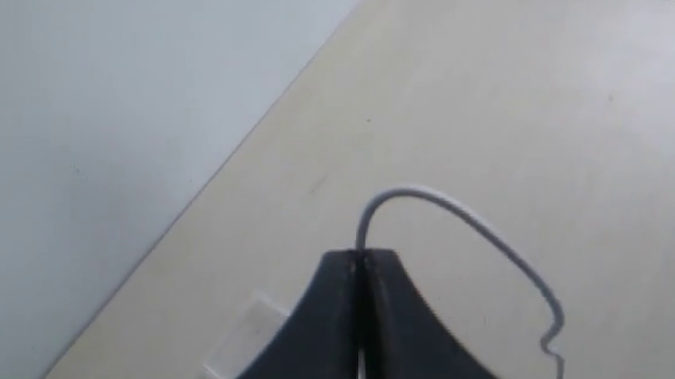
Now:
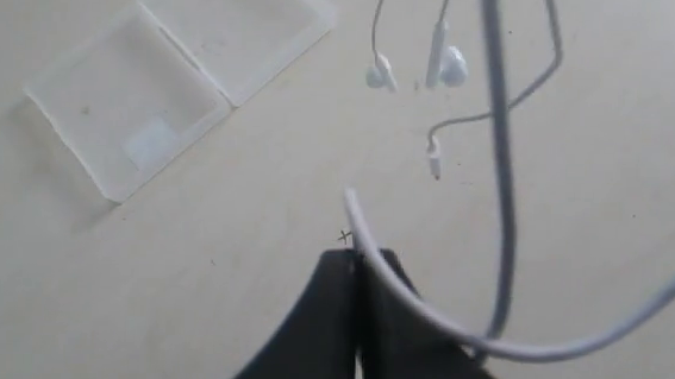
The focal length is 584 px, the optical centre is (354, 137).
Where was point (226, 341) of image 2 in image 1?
out of view
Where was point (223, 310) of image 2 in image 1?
out of view
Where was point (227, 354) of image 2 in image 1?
out of view
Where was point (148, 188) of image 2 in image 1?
out of view
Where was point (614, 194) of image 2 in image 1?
out of view
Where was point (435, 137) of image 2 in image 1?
out of view
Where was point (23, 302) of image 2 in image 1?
out of view
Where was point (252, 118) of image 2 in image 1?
out of view
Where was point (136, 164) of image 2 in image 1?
out of view
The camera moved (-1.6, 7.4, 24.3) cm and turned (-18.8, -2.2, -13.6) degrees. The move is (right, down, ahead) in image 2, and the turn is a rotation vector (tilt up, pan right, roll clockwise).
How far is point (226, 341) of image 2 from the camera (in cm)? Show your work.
In image 1: out of view, so can't triangulate
Estimated depth ≈ 33.0 cm
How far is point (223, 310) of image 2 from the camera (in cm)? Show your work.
In image 1: out of view, so can't triangulate
Estimated depth ≈ 33.7 cm
